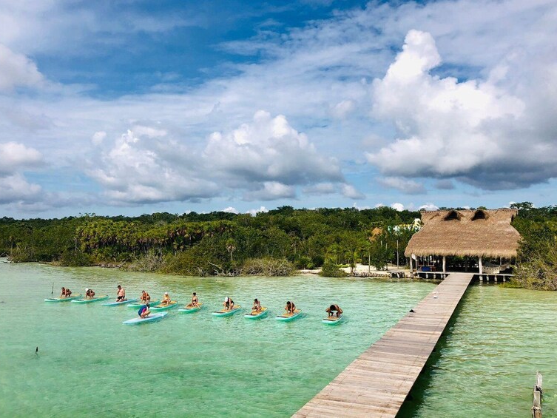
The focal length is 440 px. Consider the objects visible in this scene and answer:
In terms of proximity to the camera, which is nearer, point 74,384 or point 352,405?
point 352,405

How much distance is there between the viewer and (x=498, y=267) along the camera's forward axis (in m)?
29.5

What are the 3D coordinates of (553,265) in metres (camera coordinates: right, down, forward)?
(15.84, 3.24, 25.38)

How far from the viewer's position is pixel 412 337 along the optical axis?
1339 centimetres

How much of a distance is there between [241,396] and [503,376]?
22.7 ft

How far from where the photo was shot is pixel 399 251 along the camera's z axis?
36.8 m

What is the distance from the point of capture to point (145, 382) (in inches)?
463

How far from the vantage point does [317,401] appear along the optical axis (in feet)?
28.6

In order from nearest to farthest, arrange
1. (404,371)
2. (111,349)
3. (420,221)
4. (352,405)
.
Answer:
(352,405) → (404,371) → (111,349) → (420,221)

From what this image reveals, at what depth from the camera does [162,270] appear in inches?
1527

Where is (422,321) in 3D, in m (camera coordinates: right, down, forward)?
(5.07, 3.96, 15.49)

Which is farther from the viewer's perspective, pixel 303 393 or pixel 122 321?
pixel 122 321

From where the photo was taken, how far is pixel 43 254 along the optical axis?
52793 mm

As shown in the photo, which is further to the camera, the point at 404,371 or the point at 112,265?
the point at 112,265

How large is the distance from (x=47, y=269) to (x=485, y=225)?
132 ft

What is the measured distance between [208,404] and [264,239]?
2959cm

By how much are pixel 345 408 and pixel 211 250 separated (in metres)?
29.1

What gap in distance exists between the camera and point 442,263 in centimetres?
3312

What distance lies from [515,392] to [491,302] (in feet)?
40.7

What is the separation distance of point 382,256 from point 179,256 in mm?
17236

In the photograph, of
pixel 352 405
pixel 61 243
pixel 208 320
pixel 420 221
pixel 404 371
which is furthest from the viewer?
pixel 61 243

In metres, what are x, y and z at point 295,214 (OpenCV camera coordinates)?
(2.86, 1.02, 74.02)

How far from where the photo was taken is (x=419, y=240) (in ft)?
104
